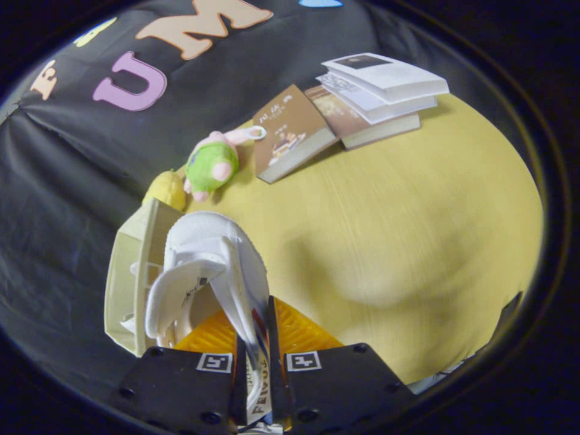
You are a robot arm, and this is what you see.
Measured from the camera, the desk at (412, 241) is 22.5cm away.
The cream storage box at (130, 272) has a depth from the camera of 30.5cm.
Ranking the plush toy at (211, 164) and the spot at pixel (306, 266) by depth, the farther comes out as the plush toy at (211, 164).
